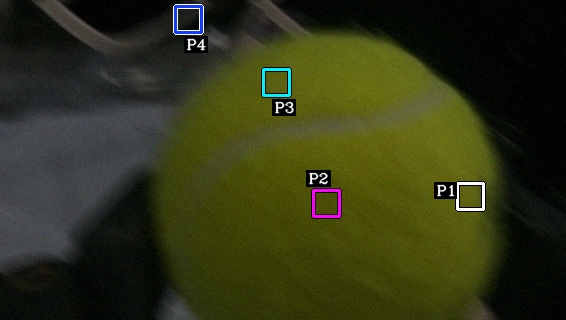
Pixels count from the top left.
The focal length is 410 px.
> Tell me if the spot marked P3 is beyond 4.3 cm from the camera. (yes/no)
Yes
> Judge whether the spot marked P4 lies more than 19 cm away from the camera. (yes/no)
Yes
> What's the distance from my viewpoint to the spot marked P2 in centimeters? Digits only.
5.7
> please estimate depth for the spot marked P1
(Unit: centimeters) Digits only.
6.2
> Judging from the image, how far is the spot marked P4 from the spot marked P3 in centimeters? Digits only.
26.2
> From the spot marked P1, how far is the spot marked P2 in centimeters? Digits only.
2.3
